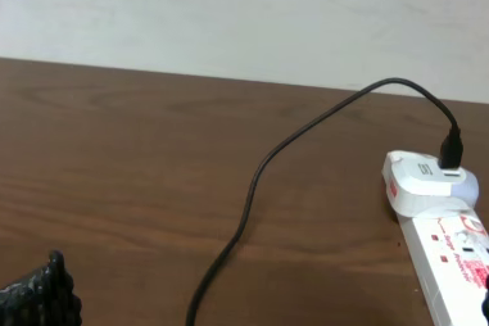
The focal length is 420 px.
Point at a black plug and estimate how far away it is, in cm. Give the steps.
Pixel: (451, 145)
Opposite edges: (451, 128), (451, 168)
Size in pixels = 168 - 128 = 40 px
Real size ≈ 3.4 cm
Distance from the camera = focal length × real size / size in pixels = 420 × 3.4 / 40 = 35.7 cm
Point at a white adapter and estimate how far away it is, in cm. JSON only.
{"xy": [430, 193], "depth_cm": 33.1}
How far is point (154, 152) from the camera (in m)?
0.435
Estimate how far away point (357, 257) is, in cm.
33.1
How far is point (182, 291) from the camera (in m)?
0.290
